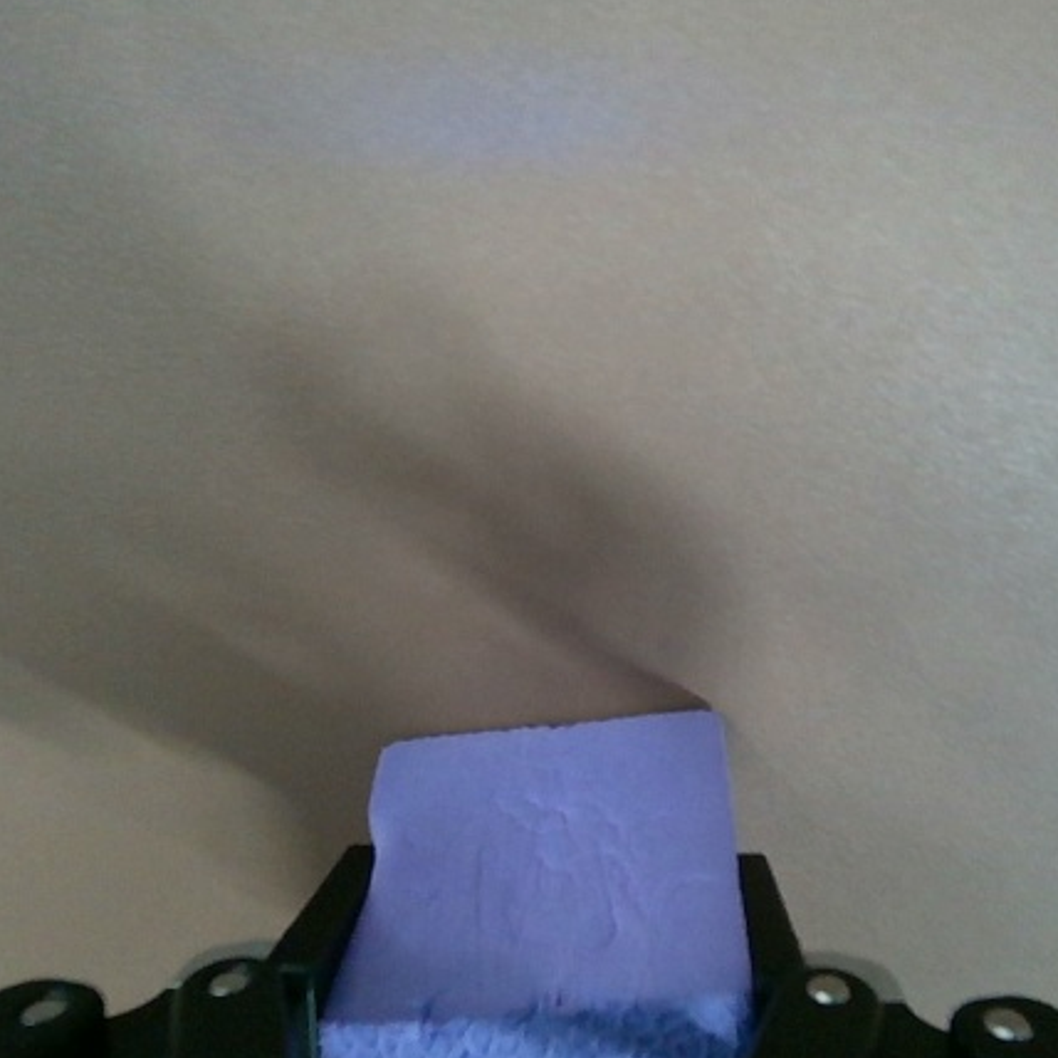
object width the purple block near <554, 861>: 5 cm
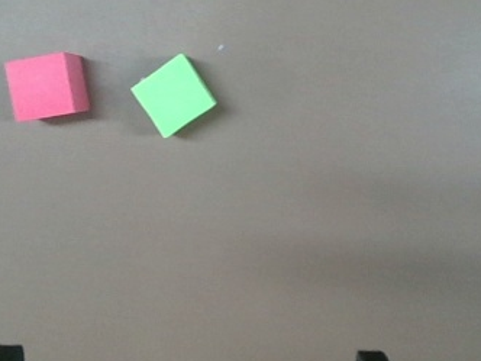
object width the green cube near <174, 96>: 6 cm
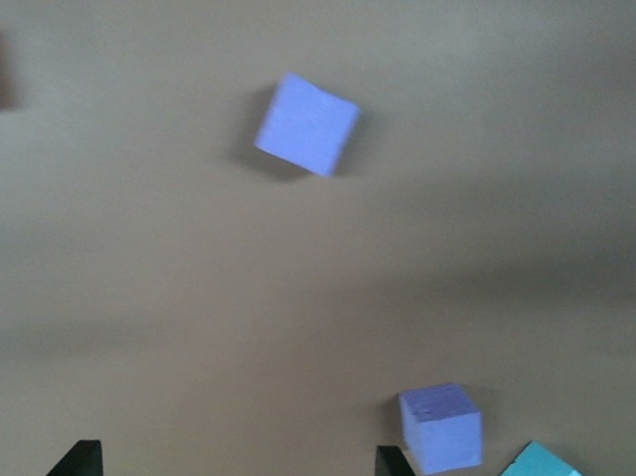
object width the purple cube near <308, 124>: 6 cm
